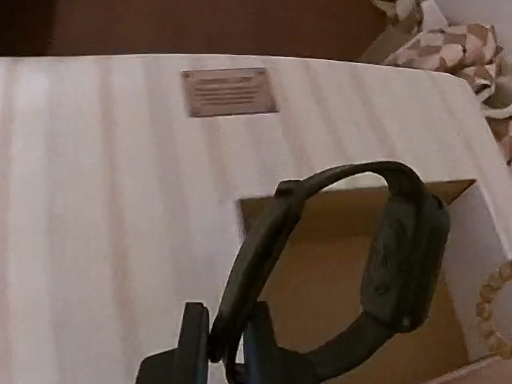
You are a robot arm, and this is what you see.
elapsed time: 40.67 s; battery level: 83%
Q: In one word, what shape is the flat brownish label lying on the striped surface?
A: Rectangular
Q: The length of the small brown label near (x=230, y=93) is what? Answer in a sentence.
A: The span of the small brown label near (x=230, y=93) along its longest direction is 0.07 meters.
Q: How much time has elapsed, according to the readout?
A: The elapsed time is 40.67 s.
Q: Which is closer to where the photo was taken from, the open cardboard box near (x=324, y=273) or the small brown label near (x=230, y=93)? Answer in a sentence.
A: The nearer to the camera, of the open cardboard box near (x=324, y=273) and the small brown label near (x=230, y=93), is the open cardboard box.
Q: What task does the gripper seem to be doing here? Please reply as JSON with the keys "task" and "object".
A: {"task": "moving an object into or out of an open box", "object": "dark watch-like band"}
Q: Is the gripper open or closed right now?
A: Closed on a dark band
